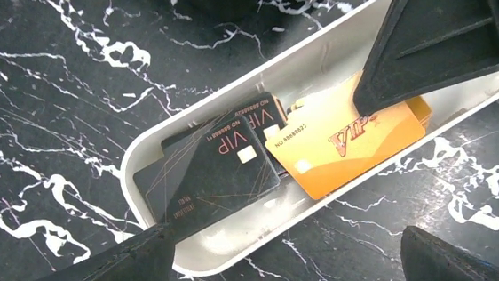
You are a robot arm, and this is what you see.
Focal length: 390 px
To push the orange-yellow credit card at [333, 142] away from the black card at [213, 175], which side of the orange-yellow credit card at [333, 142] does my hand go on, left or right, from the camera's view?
left

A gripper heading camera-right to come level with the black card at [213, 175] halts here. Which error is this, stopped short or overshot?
overshot

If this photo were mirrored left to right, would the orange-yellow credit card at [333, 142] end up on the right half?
no

